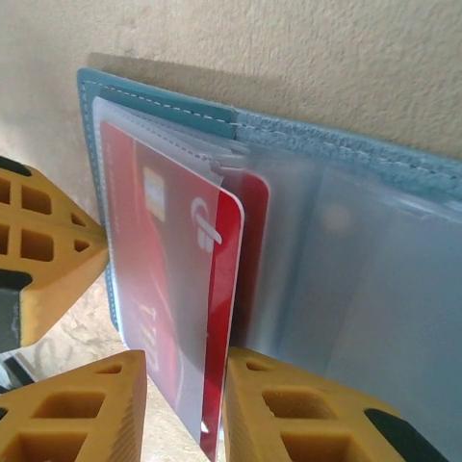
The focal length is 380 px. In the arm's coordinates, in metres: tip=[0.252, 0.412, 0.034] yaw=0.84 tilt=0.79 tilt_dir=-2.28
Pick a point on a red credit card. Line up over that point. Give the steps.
Red credit card: pixel (175, 259)
Where the gripper would land: (194, 358)
Gap right in the image ~ -0.007 m
Gap up in the image ~ 0.026 m
Image right, in the arm's axes = (cos(yaw), sin(yaw)) = (cos(0.84), sin(0.84)) = (0.667, 0.745)
Image up, in the arm's axes = (-sin(yaw), cos(yaw)) = (-0.745, 0.667)
Move = gap right * image right + gap up * image up = -0.007 * (0.667, 0.745) + 0.026 * (-0.745, 0.667) = (-0.024, 0.012) m
New position = tip + move = (0.252, 0.412) + (-0.024, 0.012) = (0.228, 0.424) m
Distance to move = sqrt((-0.024)**2 + 0.012**2) = 0.027 m
Already lined up (within 0.02 m)? 0.027 >= 0.02, so no
